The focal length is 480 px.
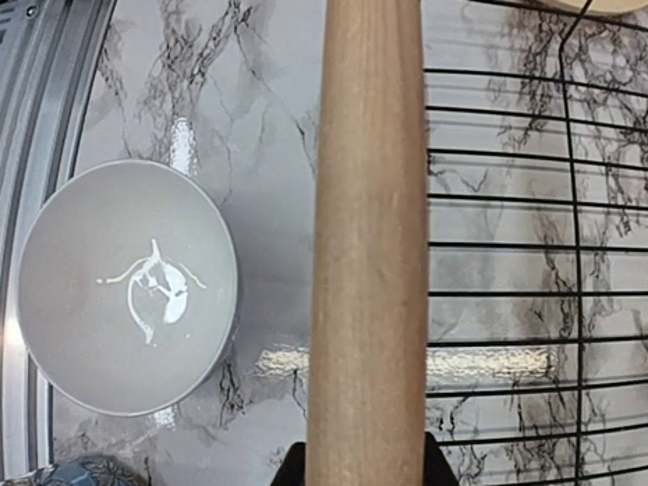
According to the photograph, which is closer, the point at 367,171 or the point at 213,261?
the point at 367,171

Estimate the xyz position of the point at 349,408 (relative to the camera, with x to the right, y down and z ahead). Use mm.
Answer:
(3, 23, 64)

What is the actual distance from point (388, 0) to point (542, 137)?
0.246 meters

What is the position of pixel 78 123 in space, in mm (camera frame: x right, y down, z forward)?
(-167, -79, 290)

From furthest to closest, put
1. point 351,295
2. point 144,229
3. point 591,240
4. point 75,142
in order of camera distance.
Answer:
point 75,142 → point 591,240 → point 144,229 → point 351,295

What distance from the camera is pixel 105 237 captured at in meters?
0.238

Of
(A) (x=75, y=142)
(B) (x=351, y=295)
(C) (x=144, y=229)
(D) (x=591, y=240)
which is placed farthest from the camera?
(A) (x=75, y=142)

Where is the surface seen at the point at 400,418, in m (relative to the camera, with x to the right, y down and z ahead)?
(0.011, 0.025, 0.064)

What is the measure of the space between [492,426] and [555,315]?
0.246ft

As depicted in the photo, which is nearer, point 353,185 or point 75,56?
point 353,185

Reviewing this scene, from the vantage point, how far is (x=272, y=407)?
25.4 cm

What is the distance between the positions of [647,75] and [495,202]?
0.174 metres

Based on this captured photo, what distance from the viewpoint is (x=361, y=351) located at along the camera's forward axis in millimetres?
64

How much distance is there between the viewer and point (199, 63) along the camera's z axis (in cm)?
29.6

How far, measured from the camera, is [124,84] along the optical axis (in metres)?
0.295

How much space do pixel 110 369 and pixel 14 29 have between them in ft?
0.951

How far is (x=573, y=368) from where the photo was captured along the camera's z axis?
253 mm

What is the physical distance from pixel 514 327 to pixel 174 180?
200mm

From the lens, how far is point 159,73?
29.6cm

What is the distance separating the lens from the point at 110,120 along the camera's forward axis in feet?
0.950

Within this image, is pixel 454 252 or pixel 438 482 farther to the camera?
pixel 454 252

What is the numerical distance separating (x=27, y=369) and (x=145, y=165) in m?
0.163

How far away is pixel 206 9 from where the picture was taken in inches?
12.00
